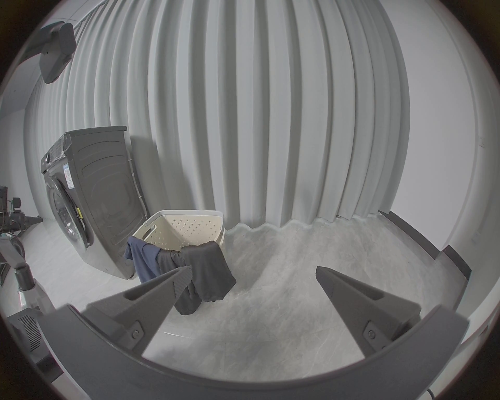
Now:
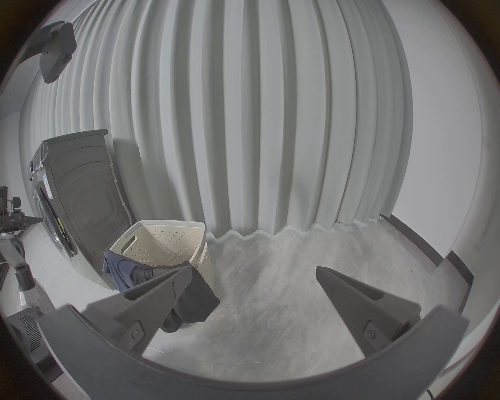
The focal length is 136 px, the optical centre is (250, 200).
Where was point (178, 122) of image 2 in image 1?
[195, 123]
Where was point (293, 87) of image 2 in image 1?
[298, 93]
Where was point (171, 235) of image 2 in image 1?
[189, 224]
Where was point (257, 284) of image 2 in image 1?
[267, 269]
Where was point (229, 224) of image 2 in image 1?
[239, 218]
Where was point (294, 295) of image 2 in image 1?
[301, 279]
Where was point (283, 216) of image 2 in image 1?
[289, 210]
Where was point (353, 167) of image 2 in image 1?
[353, 165]
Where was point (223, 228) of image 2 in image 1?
[233, 221]
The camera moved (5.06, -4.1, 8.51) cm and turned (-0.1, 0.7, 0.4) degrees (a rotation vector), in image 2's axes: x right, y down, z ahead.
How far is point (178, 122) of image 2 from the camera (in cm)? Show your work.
In image 1: (195, 123)
Lens distortion: too large to triangulate
Depth by eye ~ 61.6 cm
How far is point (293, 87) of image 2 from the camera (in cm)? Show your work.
In image 1: (298, 93)
Lens distortion: too large to triangulate
Depth by eye ~ 60.5 cm
